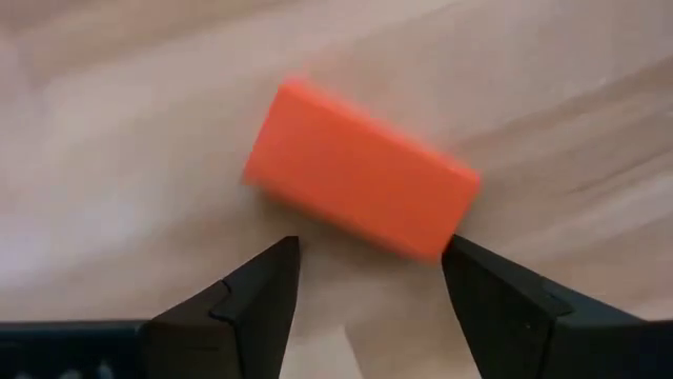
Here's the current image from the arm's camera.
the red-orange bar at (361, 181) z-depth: 9.0cm
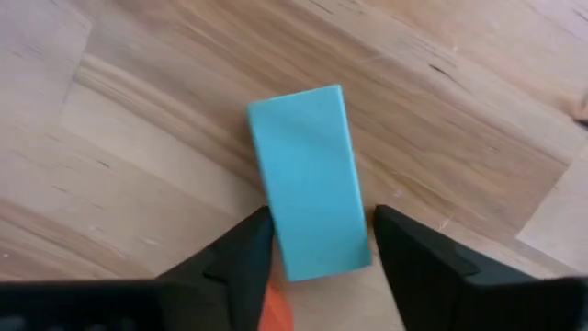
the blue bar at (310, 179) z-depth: 9.6cm
